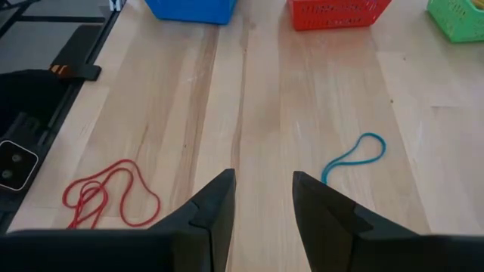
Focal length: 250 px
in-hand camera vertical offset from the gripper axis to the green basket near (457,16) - Up 0.094 m
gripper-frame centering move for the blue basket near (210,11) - Left 0.061 m, up 0.105 m
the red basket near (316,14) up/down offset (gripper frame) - Up 0.098 m
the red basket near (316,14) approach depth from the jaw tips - 0.301 m
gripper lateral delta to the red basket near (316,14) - Right 0.097 m
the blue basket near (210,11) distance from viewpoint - 0.379 m
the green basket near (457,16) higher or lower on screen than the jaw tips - Higher
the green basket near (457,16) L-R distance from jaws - Right 0.286 m
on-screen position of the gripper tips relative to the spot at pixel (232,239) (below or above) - Above
